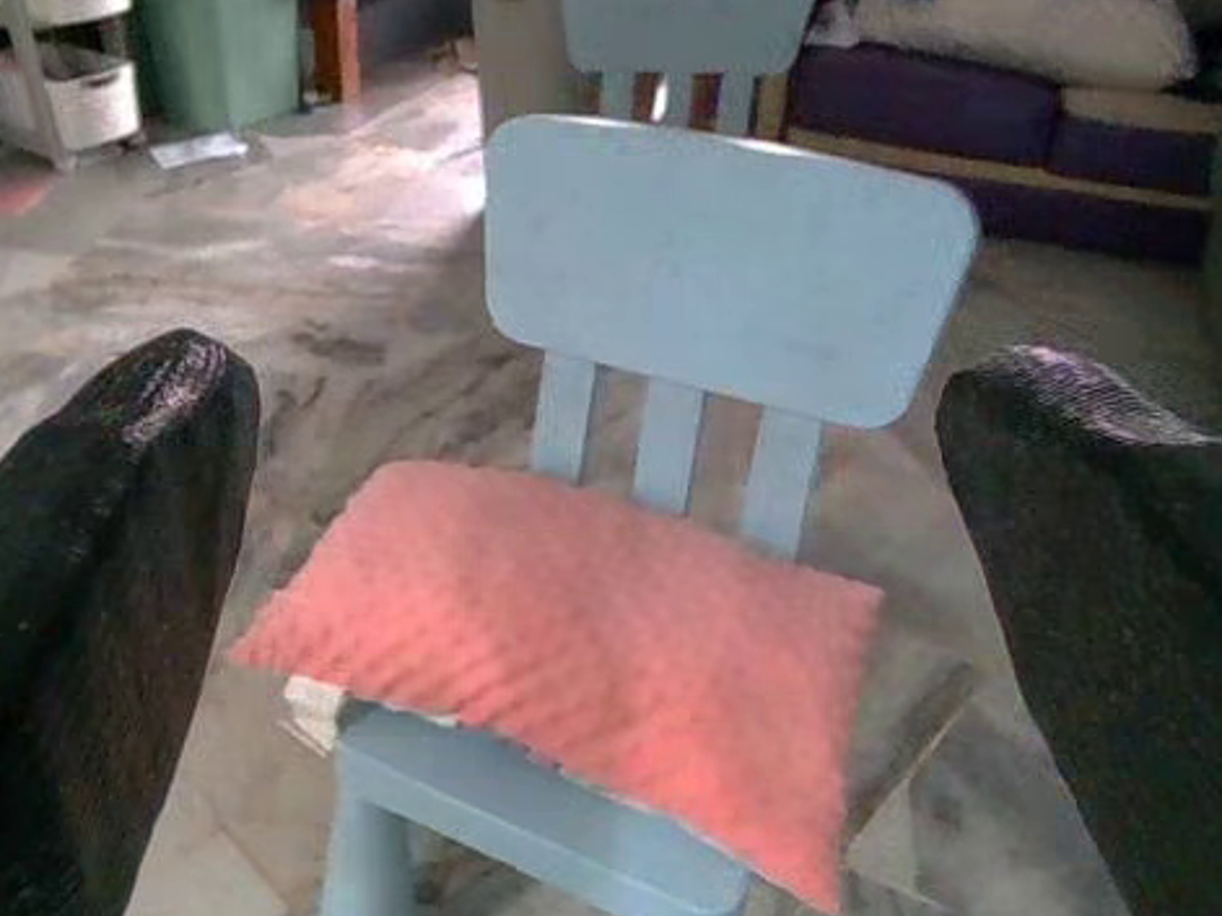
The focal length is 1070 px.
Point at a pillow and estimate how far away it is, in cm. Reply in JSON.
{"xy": [675, 665], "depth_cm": 67.9}
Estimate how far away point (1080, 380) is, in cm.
9.0
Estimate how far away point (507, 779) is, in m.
0.694
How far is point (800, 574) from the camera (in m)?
0.776
